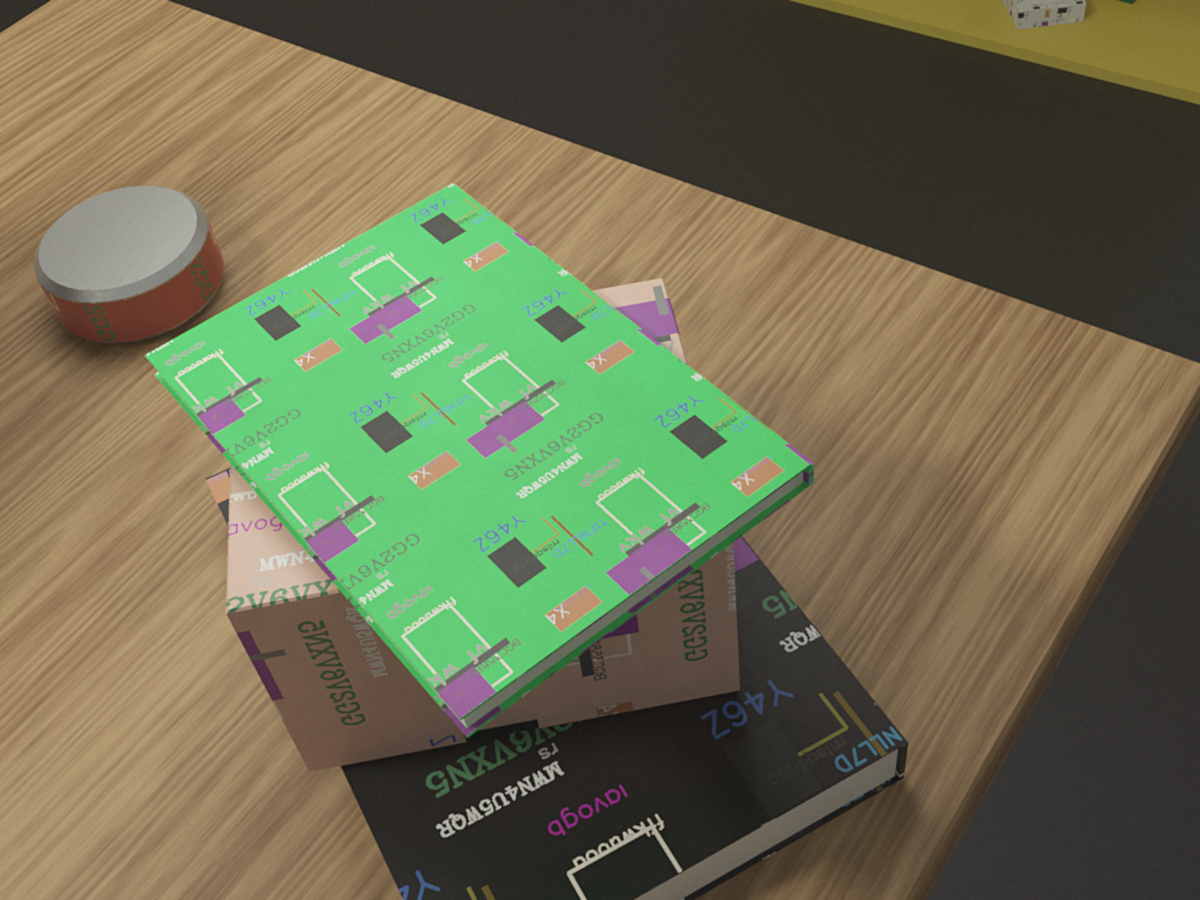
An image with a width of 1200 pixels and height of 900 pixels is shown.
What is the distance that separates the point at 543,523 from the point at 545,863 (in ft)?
0.398

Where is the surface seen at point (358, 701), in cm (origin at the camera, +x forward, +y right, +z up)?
(45.5, -7.9, -8.2)

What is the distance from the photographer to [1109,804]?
1104mm

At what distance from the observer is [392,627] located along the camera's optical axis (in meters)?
0.387

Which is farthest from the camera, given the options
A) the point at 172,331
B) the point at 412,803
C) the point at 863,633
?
the point at 172,331

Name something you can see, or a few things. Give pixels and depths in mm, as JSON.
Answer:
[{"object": "book", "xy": [476, 447], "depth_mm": 428}]

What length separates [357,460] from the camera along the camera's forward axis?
1.410ft

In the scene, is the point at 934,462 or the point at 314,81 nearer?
the point at 934,462

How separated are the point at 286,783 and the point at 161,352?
0.163m

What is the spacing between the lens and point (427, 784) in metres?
0.475

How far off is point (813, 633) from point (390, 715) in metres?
0.152

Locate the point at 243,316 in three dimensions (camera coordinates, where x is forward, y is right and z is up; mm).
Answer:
(479, -122, 46)

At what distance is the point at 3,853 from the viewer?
50.2 cm

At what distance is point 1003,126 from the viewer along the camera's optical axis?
1.679 meters

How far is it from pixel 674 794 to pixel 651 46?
5.077ft

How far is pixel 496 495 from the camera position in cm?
41.5

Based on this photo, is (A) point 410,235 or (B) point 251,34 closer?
(A) point 410,235

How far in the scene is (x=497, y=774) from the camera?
0.475 m
